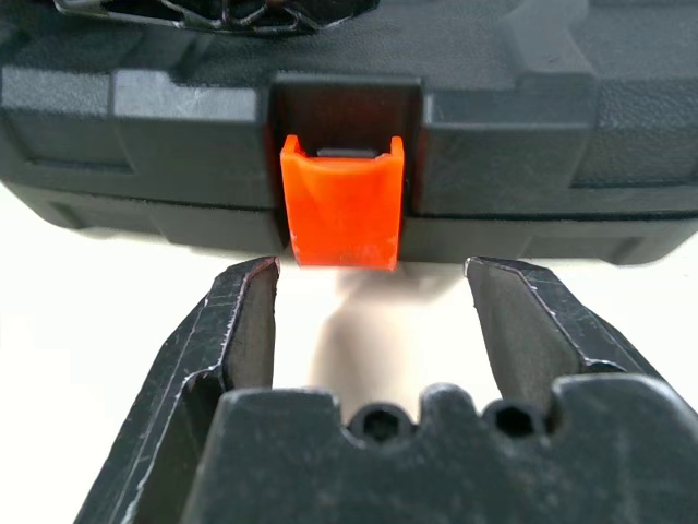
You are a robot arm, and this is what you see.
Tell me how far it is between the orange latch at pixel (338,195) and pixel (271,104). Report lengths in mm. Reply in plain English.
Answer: Measured in 3D, the distance from the orange latch at pixel (338,195) to pixel (271,104) is 24 millimetres.
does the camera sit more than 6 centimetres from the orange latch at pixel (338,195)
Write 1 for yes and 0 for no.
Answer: 1
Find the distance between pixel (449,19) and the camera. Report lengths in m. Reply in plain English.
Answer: From the viewpoint of this photo, pixel (449,19) is 0.110 metres away.
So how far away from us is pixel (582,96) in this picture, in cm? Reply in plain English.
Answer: Pixel (582,96) lies at roughly 9.2 centimetres from the camera.
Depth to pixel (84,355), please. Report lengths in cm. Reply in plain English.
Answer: The distance from the camera to pixel (84,355) is 12.1 centimetres.
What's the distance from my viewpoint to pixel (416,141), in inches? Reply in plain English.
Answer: From where the picture was taken, pixel (416,141) is about 3.7 inches away.
